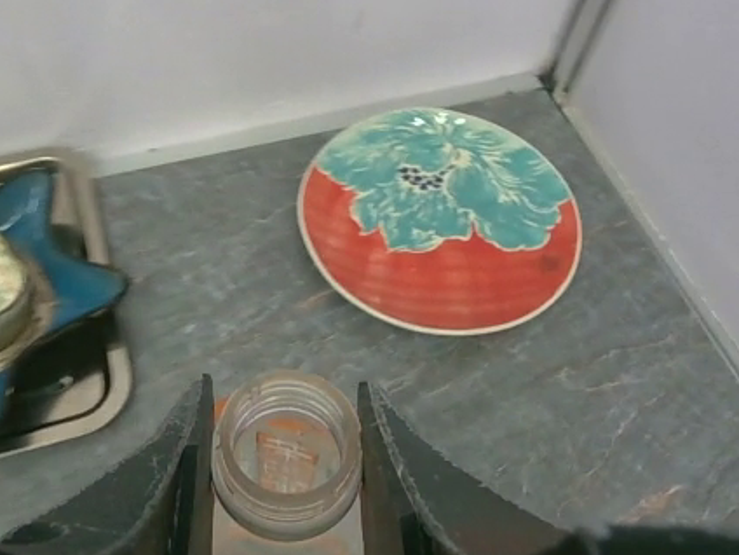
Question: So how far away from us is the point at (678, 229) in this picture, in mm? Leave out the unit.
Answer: 590

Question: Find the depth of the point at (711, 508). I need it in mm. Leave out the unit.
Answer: 463

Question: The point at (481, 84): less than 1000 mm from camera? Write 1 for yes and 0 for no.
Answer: 1

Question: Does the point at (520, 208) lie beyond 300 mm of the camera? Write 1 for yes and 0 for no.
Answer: 1

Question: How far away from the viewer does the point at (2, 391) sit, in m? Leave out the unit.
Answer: 0.408

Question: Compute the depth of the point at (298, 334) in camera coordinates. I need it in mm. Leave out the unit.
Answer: 496

